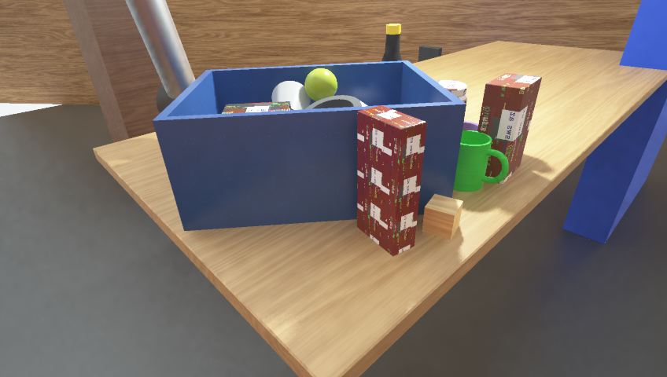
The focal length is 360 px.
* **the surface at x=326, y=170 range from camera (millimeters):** 507
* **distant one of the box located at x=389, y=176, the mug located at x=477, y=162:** mug
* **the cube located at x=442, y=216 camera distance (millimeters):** 492
